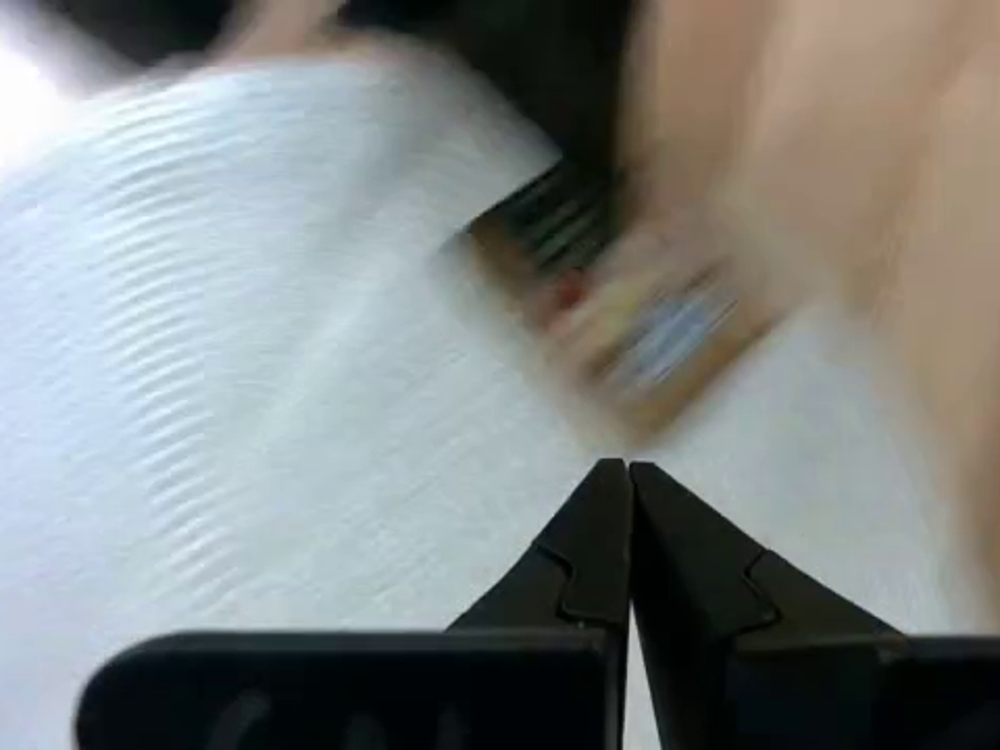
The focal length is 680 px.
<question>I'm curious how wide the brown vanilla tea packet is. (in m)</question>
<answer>Just about 0.081m.</answer>
